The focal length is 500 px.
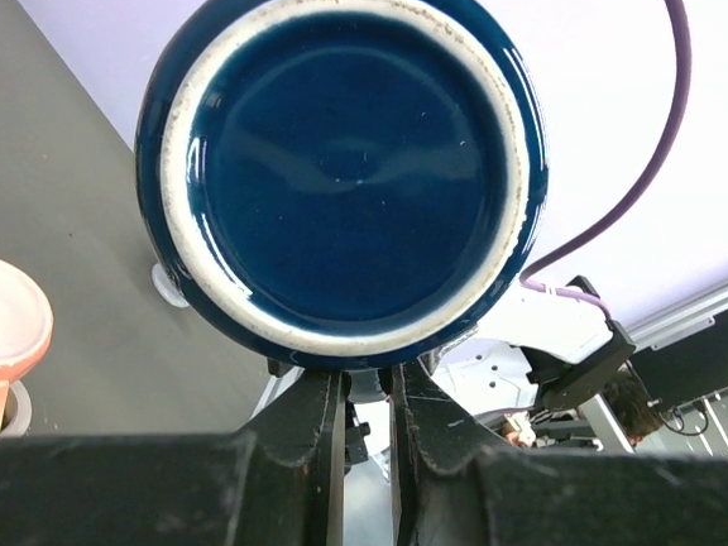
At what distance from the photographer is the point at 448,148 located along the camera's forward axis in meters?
0.091

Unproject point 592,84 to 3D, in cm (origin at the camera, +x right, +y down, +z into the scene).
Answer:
(31.6, -26.1, 68.2)

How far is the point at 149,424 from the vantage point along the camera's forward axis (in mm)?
476

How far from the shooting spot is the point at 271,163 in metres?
0.091

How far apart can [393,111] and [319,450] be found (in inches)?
2.30

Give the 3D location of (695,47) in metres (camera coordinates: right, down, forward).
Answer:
(0.443, -0.301, 0.657)

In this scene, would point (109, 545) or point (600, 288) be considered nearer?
point (109, 545)

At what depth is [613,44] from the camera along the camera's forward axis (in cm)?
66.3

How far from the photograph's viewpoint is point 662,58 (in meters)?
0.663

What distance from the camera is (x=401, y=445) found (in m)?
0.088

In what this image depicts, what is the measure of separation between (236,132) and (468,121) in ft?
0.137

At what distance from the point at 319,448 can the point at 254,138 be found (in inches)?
2.14

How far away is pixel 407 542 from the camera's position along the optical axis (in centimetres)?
7.7

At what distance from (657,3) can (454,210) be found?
2.417 feet

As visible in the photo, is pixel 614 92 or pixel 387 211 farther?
pixel 614 92

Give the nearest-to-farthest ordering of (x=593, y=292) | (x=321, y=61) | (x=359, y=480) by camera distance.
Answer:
(x=321, y=61) → (x=593, y=292) → (x=359, y=480)

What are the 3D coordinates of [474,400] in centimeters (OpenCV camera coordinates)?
(11.8, 13.6, 52.4)

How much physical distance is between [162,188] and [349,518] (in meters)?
0.713

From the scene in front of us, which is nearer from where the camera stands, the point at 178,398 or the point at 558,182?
the point at 178,398

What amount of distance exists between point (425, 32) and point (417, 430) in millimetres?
65

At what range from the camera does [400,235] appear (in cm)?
9.6

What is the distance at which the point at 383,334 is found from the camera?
0.331 feet

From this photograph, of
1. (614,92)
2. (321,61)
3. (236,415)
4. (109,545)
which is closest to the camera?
(109,545)
